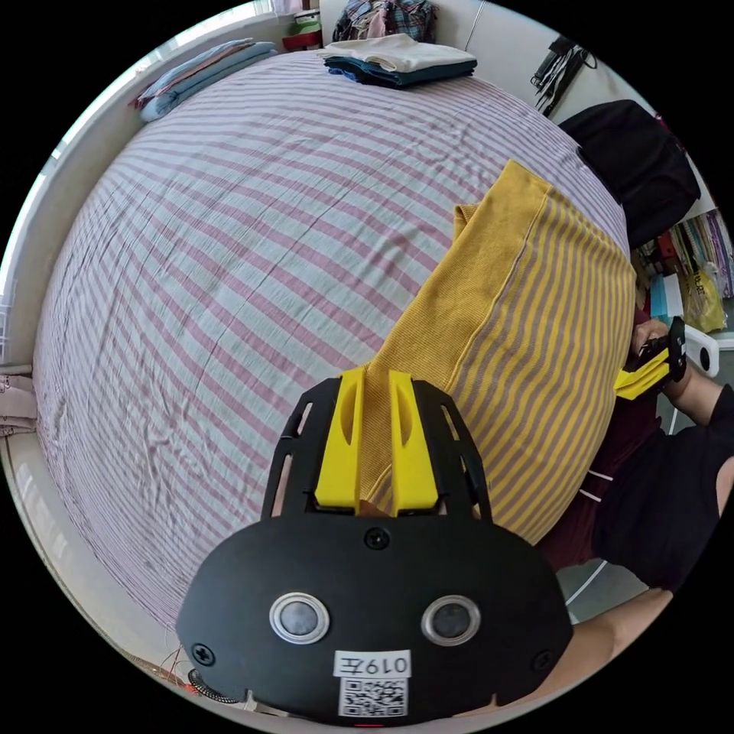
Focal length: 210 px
The z-distance from the camera to point (197, 482) is 259 mm.
The camera is separated from point (291, 235) by 247 mm.
From where the picture was taken, point (352, 312) is about 249 mm away.
The depth at point (208, 342) is 246 mm.
Seen from the camera, point (353, 348) lies at a depth of 250 mm.
